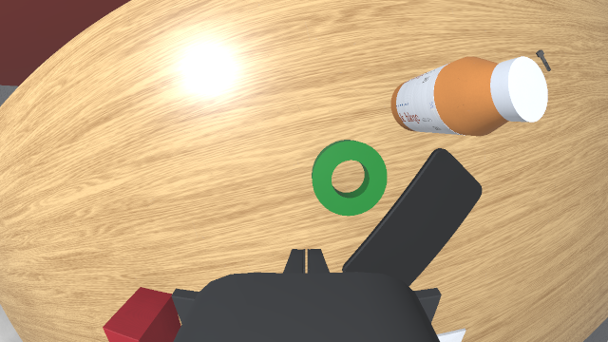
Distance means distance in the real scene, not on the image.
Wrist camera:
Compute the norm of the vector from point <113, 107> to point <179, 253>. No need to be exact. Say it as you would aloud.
seventeen centimetres
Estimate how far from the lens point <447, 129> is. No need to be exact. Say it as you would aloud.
fifteen centimetres
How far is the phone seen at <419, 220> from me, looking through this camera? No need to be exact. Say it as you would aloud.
twenty-three centimetres
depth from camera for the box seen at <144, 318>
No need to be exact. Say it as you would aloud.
twenty-one centimetres
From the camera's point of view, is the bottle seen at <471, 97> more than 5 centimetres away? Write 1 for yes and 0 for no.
1
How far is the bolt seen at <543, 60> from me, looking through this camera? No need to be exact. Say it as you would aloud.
twenty centimetres
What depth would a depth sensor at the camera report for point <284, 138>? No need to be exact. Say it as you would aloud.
twenty-three centimetres
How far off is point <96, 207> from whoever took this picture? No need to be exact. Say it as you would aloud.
twenty-four centimetres
